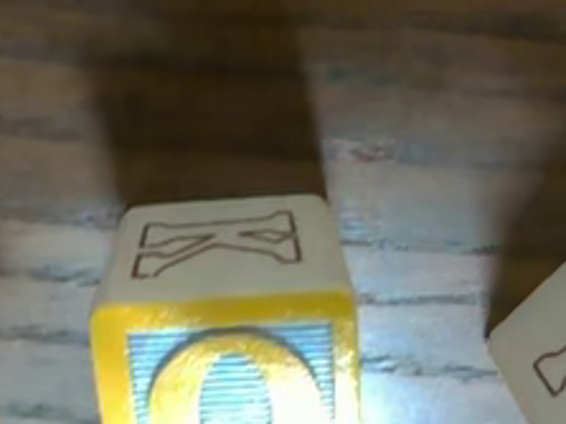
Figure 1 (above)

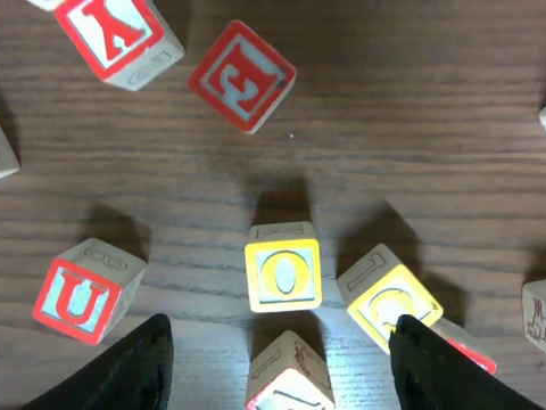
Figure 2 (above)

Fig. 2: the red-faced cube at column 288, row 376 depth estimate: 156 millimetres.
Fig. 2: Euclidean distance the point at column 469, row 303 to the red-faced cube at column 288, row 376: 97 millimetres.
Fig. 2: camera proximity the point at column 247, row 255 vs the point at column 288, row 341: The point at column 247, row 255.
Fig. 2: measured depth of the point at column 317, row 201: 172 millimetres.
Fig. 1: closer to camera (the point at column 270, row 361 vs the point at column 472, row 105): The point at column 270, row 361.
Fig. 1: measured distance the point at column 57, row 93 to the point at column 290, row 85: 32 millimetres.
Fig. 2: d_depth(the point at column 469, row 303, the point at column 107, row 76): 44 millimetres.
